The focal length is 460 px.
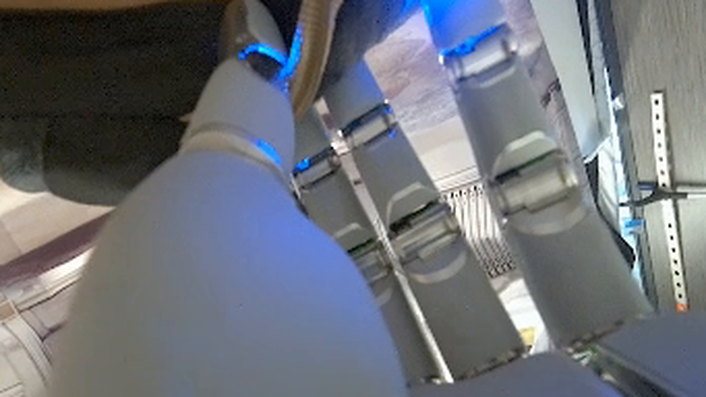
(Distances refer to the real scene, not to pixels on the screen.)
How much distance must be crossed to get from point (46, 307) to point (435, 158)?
66.1 cm

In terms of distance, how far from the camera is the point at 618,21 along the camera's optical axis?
1.88m

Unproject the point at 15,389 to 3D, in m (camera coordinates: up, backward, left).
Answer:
(-0.267, -0.612, 0.517)

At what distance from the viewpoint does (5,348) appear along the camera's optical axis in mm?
605

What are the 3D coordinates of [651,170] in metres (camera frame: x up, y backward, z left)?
(0.077, -1.942, -1.112)

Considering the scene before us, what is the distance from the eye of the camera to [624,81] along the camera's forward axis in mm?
1933

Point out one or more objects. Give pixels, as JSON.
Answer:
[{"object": "dark backpack", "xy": [87, 63]}]

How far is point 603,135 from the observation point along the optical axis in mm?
2060

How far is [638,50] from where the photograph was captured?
1.85 m

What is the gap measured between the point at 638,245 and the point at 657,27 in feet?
2.56

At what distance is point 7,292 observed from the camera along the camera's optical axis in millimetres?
594

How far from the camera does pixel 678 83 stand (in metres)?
1.77

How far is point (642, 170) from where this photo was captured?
6.459 ft
